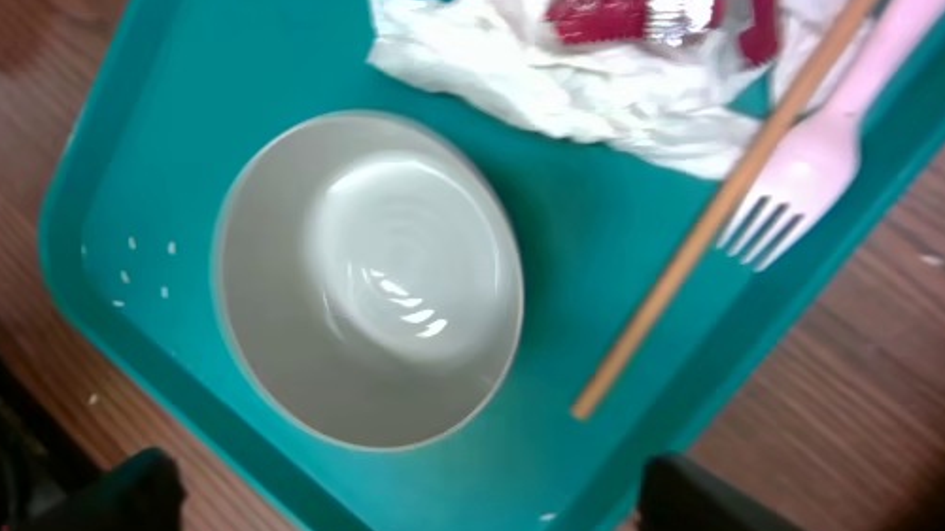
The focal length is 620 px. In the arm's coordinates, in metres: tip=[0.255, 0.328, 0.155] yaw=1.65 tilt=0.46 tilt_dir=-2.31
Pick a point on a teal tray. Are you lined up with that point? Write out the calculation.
Teal tray: at (475, 516)
Going straight down, the gripper lands at: (538, 311)
Error right in the picture: about -0.024 m
Error up in the picture: about -0.091 m
Picture right, in the arm's axes = (cos(yaw), sin(yaw)) = (cos(1.65), sin(1.65)) = (-0.079, 0.997)
Picture up, in the arm's axes = (-sin(yaw), cos(yaw)) = (-0.997, -0.079)
Move = error right * picture right + error up * picture up = -0.024 * (-0.079, 0.997) + (-0.091) * (-0.997, -0.079) = (0.093, -0.017) m
New position = tip + move = (0.255, 0.328) + (0.093, -0.017) = (0.348, 0.311) m
Distance to move = sqrt(0.093^2 + (-0.017)^2) = 0.095 m
Lined up (within 0.02 m)? 0.095 >= 0.02, so no
